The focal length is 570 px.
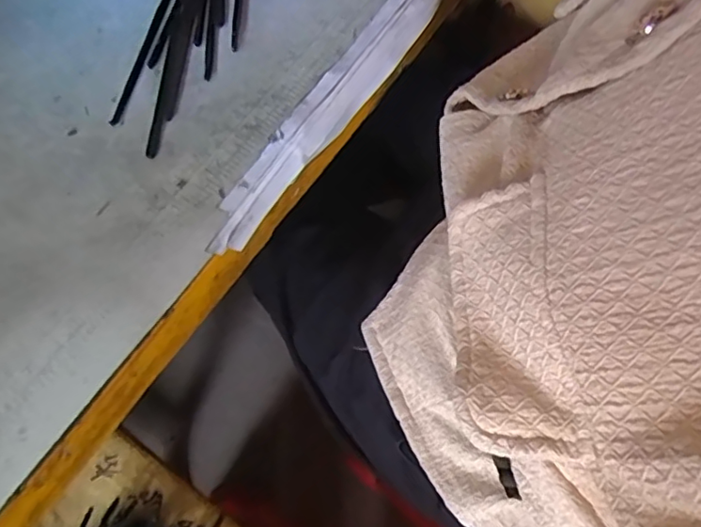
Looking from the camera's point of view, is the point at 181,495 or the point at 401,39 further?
the point at 181,495

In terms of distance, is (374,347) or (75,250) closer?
(75,250)

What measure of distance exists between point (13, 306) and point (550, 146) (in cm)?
25.2

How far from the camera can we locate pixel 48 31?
1.103 ft

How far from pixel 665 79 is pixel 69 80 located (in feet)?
0.99

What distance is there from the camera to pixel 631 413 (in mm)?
156

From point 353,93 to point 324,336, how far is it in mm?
191

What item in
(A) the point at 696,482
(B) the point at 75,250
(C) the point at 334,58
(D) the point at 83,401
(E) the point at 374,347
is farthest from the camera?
(E) the point at 374,347

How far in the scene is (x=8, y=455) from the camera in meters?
0.25

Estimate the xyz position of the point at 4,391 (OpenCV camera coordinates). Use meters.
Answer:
(-0.155, 0.057, 0.261)

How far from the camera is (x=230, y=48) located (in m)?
0.33

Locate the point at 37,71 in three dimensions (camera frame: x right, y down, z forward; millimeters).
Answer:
(-180, -110, 326)

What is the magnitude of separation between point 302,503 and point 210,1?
0.82 m

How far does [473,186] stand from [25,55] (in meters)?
0.27

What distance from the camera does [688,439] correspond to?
0.14 meters

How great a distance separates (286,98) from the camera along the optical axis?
317mm

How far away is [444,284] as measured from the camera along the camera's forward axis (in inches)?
13.36

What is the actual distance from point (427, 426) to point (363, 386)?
0.07m

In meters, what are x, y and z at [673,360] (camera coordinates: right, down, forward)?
(0.084, 0.025, 0.147)

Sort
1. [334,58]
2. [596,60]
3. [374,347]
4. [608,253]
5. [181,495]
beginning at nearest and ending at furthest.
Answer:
[608,253] < [596,60] < [334,58] < [374,347] < [181,495]

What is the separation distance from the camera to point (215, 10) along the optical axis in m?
0.34

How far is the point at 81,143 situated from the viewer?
308mm
